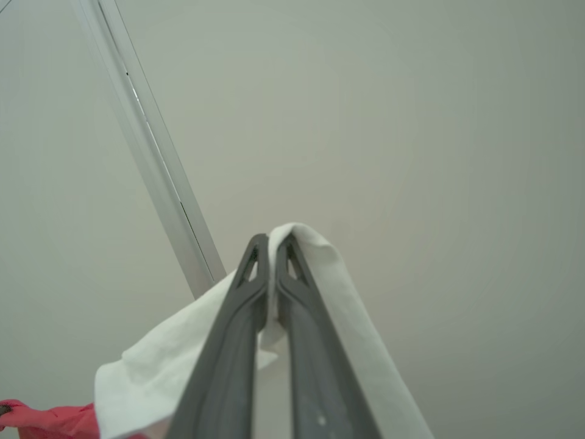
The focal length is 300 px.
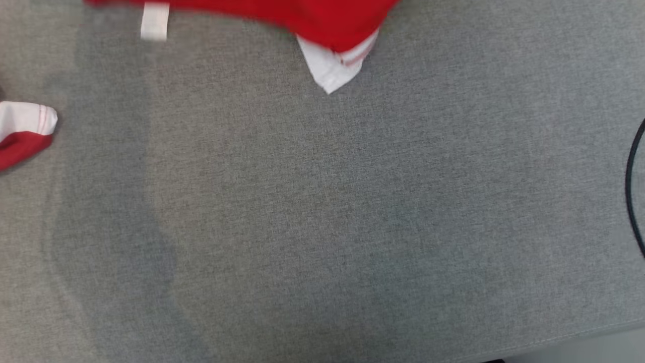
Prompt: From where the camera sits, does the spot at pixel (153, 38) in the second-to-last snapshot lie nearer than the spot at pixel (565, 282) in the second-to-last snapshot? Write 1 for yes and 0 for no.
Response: 0

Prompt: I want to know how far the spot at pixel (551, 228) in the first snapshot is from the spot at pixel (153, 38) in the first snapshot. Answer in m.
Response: 0.589

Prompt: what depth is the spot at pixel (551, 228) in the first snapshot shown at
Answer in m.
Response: 0.361

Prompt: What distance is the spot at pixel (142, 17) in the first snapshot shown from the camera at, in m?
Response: 0.438

